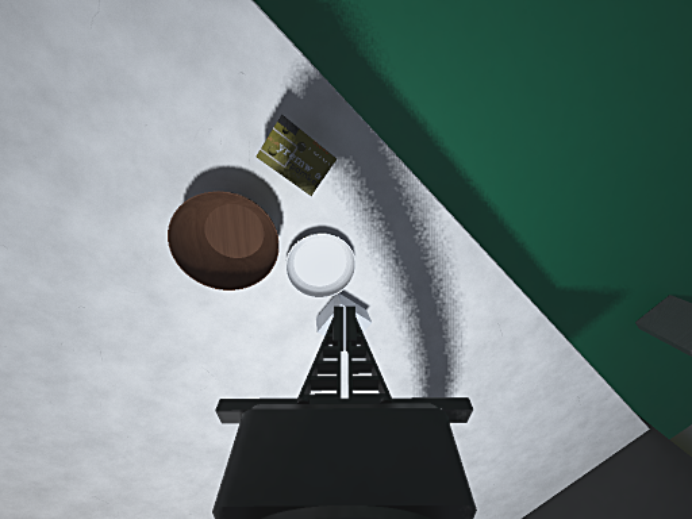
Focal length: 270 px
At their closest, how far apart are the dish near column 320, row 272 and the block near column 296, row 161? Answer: 0.06 m.
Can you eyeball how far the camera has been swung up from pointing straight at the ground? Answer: 25 degrees.
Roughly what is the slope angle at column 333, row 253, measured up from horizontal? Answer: 0 degrees.
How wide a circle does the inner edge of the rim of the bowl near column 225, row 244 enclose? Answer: 0.12 m.
